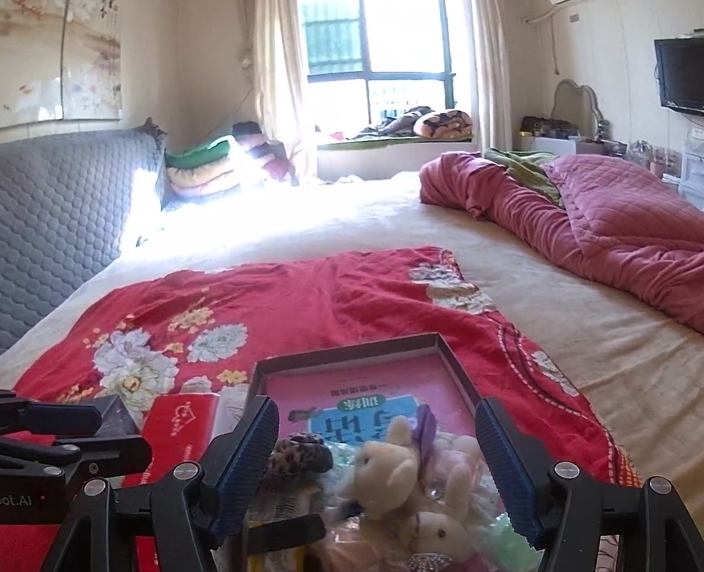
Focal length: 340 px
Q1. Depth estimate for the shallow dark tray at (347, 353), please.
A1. 40.3 centimeters

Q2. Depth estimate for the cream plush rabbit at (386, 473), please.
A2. 18.8 centimeters

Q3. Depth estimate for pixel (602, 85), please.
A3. 189.5 centimeters

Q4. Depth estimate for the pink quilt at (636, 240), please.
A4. 50.0 centimeters

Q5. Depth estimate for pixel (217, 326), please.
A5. 55.7 centimeters

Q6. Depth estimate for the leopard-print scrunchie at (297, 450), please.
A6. 21.3 centimeters

